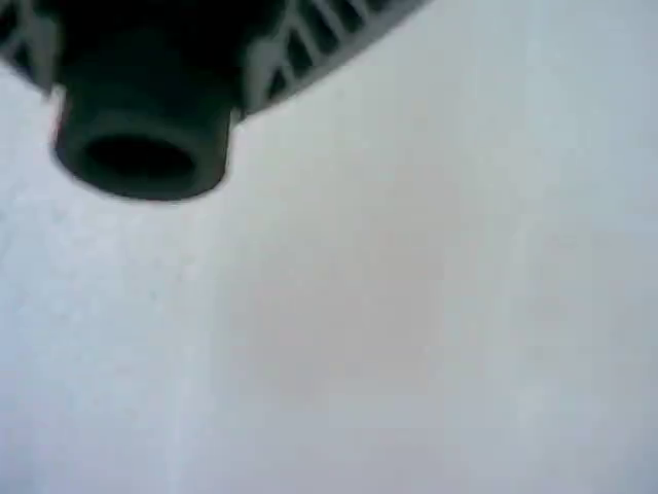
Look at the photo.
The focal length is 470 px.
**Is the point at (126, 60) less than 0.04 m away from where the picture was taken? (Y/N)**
N.

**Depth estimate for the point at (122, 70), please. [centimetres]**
7.2 cm or so.

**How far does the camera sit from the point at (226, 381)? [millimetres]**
I'd say 260 mm.

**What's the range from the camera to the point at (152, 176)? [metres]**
Looks like 0.089 m.

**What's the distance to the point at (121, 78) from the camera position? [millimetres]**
72 mm from the camera.

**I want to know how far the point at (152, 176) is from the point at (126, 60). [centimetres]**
I get 2.3 cm.

